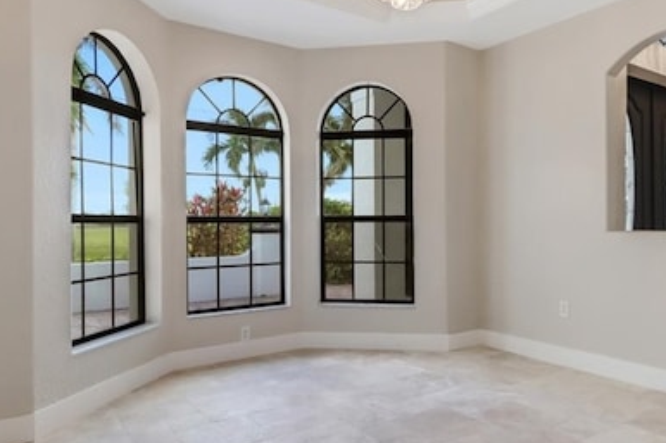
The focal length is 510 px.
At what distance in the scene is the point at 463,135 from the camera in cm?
500

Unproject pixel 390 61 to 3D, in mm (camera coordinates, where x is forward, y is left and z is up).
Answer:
(5036, -583, 1546)

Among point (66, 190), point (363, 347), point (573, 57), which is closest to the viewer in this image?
point (66, 190)

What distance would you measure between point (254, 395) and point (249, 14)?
3034mm

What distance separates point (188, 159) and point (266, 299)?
153cm

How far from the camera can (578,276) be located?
4.12m

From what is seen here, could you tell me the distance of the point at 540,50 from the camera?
4.50 meters

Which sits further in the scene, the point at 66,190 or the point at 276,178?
the point at 276,178

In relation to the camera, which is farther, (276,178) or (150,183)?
(276,178)

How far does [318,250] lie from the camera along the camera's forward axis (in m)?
5.19

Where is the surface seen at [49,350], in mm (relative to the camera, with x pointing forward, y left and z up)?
(3305, 1704, -797)

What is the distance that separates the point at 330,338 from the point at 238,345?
883 mm

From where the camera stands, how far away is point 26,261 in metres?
3.21

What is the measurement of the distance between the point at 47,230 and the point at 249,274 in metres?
2.08

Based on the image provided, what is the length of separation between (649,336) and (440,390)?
5.37 feet

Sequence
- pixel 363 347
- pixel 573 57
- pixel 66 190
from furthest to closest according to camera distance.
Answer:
1. pixel 363 347
2. pixel 573 57
3. pixel 66 190

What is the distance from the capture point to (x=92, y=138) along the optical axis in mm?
4077

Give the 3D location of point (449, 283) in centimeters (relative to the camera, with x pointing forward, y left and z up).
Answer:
(485, -114, -61)

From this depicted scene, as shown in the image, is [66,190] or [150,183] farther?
[150,183]

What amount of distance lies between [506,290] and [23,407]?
12.7 feet

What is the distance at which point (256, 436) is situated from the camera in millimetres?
2981

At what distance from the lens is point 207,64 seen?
189 inches

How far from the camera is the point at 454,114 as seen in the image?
4.95 m
